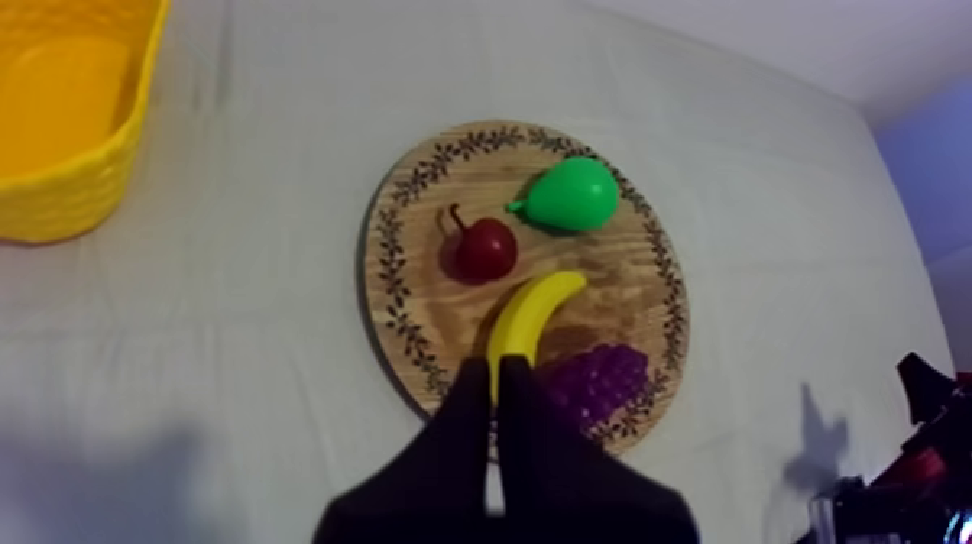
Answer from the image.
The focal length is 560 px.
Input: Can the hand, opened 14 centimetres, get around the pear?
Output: Yes
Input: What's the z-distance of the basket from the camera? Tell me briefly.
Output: About 35.7 centimetres.
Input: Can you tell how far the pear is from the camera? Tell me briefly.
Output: 48.3 centimetres.
